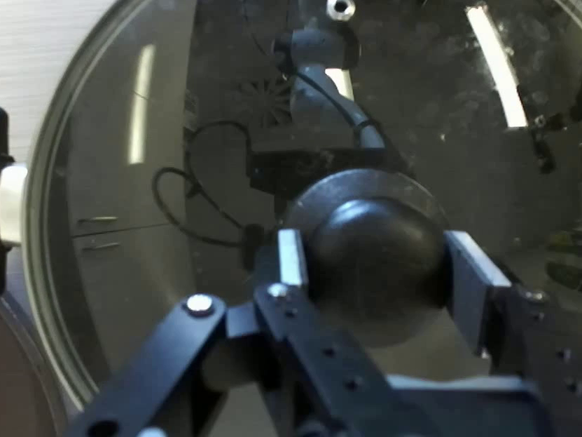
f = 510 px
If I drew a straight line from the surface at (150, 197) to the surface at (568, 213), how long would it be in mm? 168 millimetres
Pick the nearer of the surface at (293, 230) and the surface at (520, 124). the surface at (293, 230)
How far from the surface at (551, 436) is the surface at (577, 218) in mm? 155 millimetres
